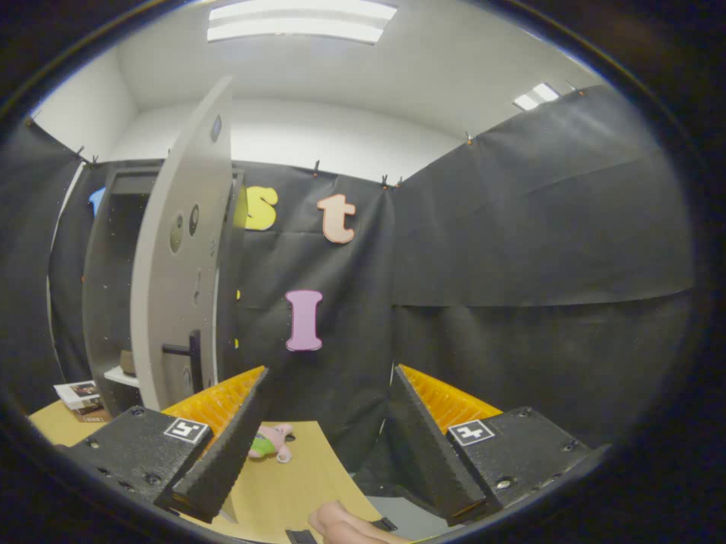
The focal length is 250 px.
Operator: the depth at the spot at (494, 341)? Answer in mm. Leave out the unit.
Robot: 649
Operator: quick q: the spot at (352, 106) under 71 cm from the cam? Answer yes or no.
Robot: no
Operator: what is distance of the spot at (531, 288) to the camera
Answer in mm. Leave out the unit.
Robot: 548
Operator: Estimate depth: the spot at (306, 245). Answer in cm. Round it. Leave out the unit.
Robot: 110
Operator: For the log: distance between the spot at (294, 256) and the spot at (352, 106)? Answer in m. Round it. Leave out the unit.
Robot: 1.80
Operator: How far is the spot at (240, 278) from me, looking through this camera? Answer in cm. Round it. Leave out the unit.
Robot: 98
